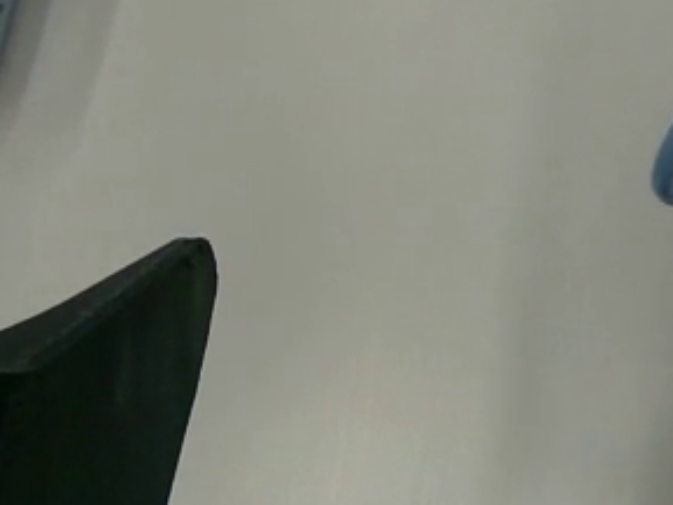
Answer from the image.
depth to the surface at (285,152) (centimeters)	52.1
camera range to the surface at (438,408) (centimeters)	46.3
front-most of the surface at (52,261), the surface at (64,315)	surface at (64,315)
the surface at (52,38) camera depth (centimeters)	59.6
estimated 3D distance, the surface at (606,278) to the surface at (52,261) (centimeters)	31.8
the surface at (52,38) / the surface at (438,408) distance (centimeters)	34.0
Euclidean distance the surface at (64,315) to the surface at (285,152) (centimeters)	40.8
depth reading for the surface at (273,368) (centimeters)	49.8
